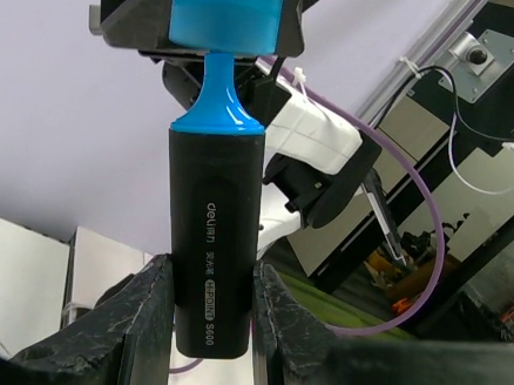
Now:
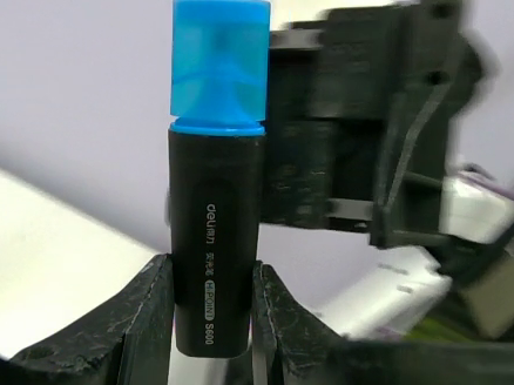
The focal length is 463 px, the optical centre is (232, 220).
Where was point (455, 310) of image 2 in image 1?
[279, 254]
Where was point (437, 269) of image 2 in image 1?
[285, 205]
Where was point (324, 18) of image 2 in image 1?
out of view
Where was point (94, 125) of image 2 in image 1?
out of view
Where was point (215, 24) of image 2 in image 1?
moved
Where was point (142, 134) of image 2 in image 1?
out of view
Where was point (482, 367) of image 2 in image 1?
on the gripper
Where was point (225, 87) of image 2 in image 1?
moved
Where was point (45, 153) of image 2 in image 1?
out of view
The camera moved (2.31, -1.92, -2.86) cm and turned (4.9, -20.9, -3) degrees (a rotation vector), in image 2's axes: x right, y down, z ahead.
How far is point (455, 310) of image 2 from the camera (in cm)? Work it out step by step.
Same point in image 1: (279, 254)
Lens distortion: small
With the camera's turn undone = (279, 254) rotated by (-4.9, 20.9, 3) degrees = (463, 308)
Disparity in x = 463 - 455 = 8 px, too small to triangulate
Depth ~ 325.1 cm
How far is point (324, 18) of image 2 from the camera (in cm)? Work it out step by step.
Same point in image 1: out of view, so can't triangulate
Depth ~ 21.3 cm
